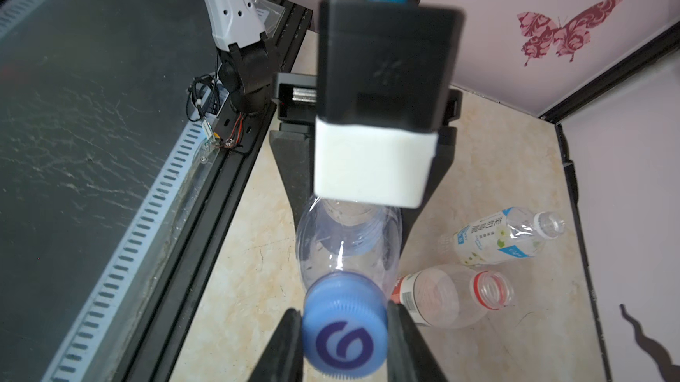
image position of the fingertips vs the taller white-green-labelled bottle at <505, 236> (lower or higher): lower
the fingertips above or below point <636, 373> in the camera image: above
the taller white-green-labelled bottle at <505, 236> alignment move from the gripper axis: 209 millimeters to the right, then 132 millimeters down
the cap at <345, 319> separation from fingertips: 13 millimeters
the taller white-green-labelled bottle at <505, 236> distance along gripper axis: 206 millimeters
